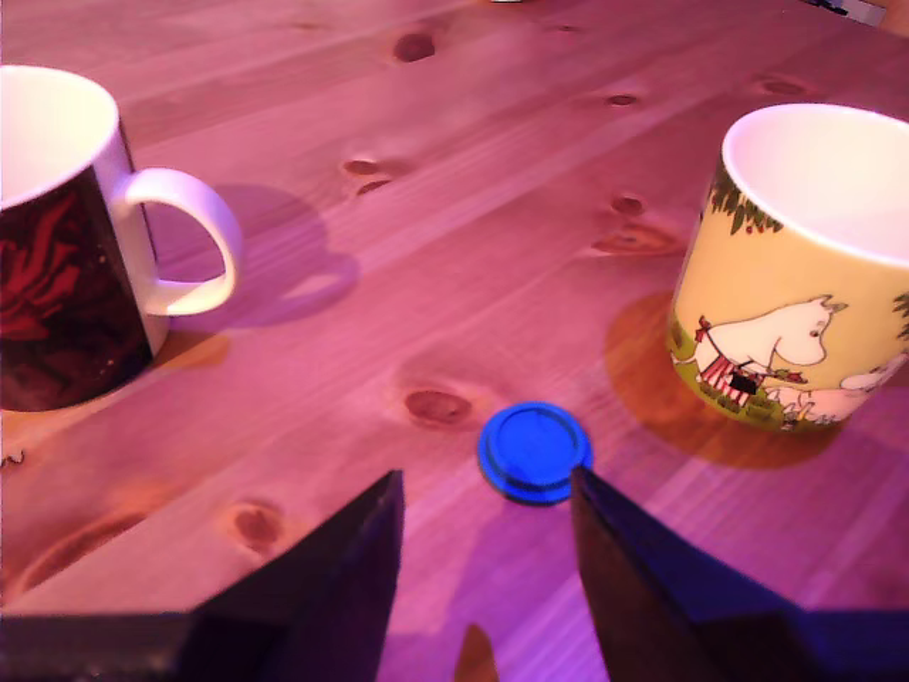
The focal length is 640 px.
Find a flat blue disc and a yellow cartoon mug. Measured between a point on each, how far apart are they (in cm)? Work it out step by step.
Flat blue disc: at (534, 452), depth ≈ 20.0 cm
Yellow cartoon mug: at (801, 272), depth ≈ 17.1 cm
Difference in the image plane ≈ 8.5 cm
Depth difference = 20.0 - 17.1 = 2.9 cm
Distance = √(difference in the image plane² + depth difference²) = √(8.5² + 2.9²) = 9.0 cm
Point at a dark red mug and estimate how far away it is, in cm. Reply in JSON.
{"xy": [63, 242], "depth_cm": 16.9}
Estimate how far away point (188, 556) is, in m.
0.18
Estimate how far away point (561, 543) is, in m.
0.19
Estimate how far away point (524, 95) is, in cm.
37.2
